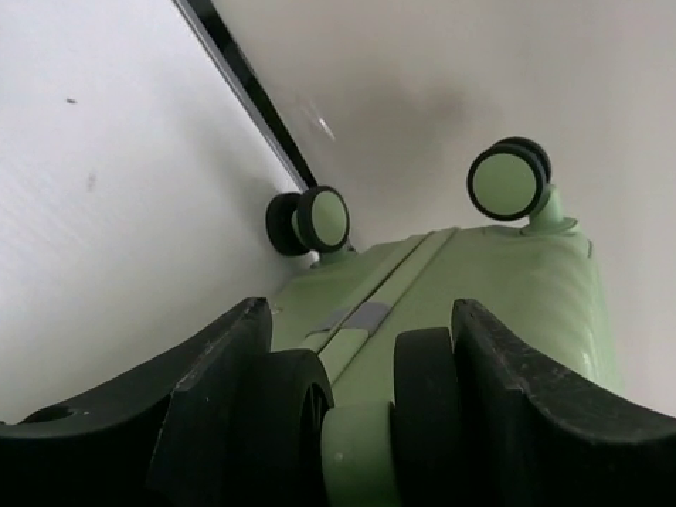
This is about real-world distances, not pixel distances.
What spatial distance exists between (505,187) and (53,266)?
0.269 meters

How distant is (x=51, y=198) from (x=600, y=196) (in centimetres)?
42.2

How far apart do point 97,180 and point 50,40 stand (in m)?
0.076

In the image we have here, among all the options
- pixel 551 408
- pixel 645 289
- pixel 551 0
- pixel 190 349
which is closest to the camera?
pixel 551 408

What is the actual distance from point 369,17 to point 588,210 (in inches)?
10.33

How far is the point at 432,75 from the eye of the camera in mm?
424

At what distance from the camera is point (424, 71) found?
42.4 centimetres

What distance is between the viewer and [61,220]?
0.299 meters

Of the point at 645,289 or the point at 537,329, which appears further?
the point at 645,289

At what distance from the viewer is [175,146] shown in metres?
0.377

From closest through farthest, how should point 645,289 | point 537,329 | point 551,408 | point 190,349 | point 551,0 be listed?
1. point 551,408
2. point 190,349
3. point 537,329
4. point 551,0
5. point 645,289

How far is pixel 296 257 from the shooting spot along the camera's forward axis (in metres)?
0.488

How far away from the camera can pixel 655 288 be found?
1.817 ft

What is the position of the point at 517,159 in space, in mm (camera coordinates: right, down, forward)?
(117, -61, 351)

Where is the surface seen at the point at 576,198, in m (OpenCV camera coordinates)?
(0.215, -0.049, 0.485)

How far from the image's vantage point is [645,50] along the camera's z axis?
1.206 ft

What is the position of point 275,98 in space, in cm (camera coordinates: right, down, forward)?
(-5.3, -13.2, 47.6)

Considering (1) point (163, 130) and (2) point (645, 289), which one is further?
(2) point (645, 289)

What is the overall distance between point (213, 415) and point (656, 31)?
0.393m

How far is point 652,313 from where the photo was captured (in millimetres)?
586

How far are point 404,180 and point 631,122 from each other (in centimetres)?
19.8

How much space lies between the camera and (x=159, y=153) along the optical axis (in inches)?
14.37

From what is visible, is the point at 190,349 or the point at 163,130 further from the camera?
the point at 163,130
